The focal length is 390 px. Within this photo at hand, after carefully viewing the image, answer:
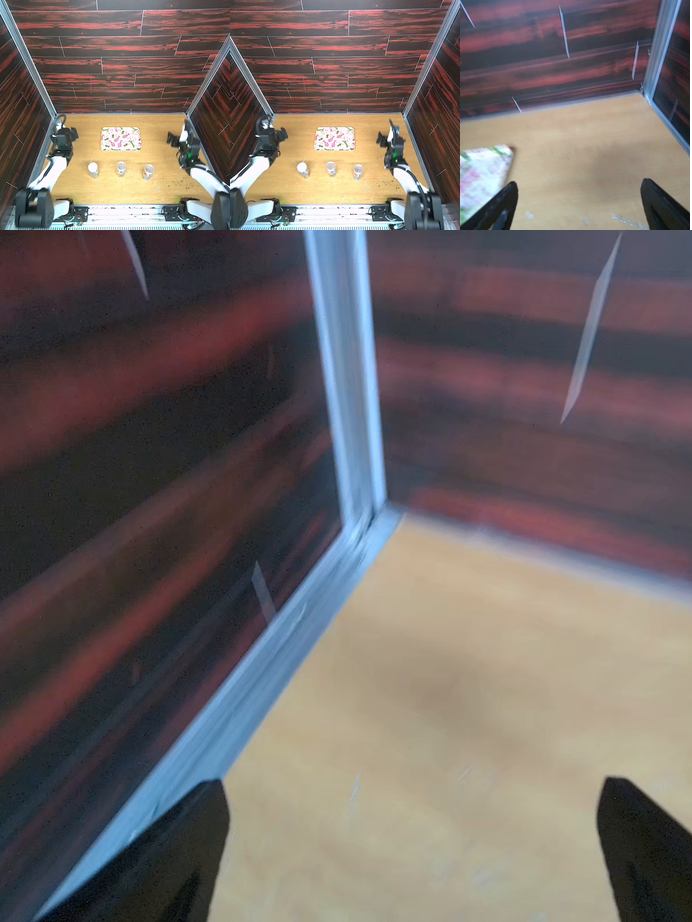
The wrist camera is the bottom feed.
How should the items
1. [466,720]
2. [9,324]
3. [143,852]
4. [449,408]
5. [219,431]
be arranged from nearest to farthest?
[143,852]
[9,324]
[466,720]
[219,431]
[449,408]

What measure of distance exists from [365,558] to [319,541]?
0.075 meters

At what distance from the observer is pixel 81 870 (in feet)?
1.027

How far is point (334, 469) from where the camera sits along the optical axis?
1.658 ft

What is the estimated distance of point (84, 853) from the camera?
12.74 inches

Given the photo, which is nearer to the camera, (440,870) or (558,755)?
(440,870)

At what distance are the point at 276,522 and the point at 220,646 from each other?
13.5cm

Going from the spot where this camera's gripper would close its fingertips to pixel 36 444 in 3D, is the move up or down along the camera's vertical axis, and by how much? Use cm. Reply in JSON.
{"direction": "up", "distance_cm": 11.9}

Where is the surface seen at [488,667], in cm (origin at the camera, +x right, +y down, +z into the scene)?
(13.5, 8.0, 34.4)

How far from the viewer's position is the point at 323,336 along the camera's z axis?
0.390 metres

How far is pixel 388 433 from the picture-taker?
1.399ft

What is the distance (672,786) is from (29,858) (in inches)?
18.23

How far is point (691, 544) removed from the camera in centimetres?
32.5

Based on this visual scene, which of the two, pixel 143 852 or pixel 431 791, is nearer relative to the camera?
pixel 143 852

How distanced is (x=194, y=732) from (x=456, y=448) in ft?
1.169

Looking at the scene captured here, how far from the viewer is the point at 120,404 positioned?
0.895ft

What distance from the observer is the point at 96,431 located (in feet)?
0.874

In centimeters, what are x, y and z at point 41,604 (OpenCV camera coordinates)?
(-18.1, 1.6, 26.7)

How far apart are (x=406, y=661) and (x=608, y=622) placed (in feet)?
0.691

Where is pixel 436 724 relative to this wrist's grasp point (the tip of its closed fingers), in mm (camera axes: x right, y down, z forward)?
(63, 66, 224)

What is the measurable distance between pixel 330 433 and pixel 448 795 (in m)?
0.376

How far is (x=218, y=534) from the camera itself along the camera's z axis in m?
0.377

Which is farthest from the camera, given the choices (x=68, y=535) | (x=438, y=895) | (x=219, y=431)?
(x=219, y=431)

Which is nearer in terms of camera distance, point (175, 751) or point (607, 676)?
point (607, 676)

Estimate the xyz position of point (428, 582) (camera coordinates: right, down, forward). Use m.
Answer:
(0.095, 0.008, 0.426)

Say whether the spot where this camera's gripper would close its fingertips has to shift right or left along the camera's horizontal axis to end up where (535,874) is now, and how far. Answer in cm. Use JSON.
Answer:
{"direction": "right", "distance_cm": 11.1}

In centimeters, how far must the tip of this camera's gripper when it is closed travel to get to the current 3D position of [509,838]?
22.6
